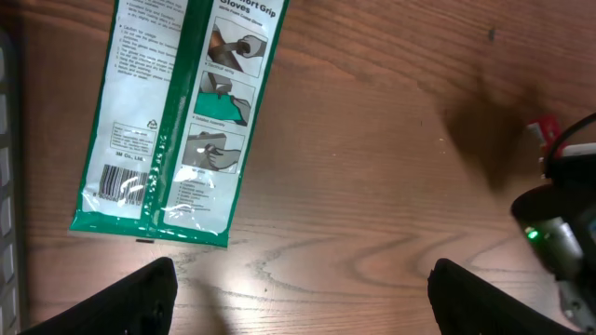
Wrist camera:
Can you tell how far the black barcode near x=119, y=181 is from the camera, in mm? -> ~264 mm
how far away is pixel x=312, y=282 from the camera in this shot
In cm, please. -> ~36.4 cm
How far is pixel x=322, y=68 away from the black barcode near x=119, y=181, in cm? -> ~22.1 cm
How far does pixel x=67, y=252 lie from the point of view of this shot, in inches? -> ~10.9 in
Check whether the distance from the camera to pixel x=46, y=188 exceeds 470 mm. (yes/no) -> no
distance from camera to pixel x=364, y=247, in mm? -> ~376 mm
